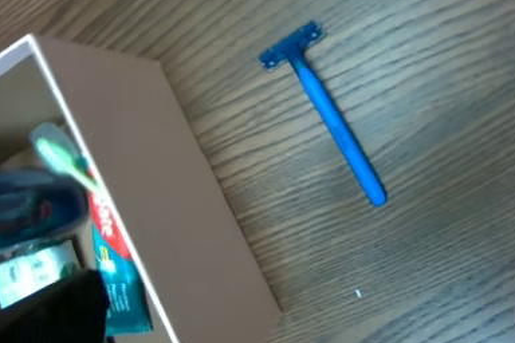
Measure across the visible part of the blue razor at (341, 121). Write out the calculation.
Real size ≈ 10.5 cm
Edge pixels: (285, 36), (382, 181)
Size in pixels = √((382 - 285)² + (181 - 36)²) = 174 px
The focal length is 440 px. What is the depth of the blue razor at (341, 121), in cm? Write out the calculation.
Depth = focal length × real size / size in pixels = 440 × 10.5 / 174 = 26.6 cm
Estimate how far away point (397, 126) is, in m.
0.259
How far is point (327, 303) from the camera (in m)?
0.272
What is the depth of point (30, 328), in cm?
7.2
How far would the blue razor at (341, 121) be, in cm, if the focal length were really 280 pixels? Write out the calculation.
Depth = focal length × real size / size in pixels = 280 × 10.5 / 174 = 16.9 cm
